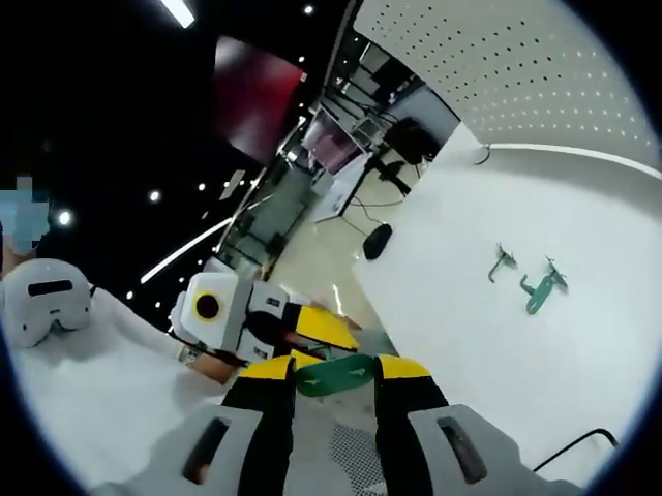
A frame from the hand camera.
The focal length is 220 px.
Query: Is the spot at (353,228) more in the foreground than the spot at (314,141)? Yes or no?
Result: No.
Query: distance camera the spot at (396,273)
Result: ~0.42 meters.
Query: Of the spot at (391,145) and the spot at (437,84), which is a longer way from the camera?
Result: The spot at (391,145).
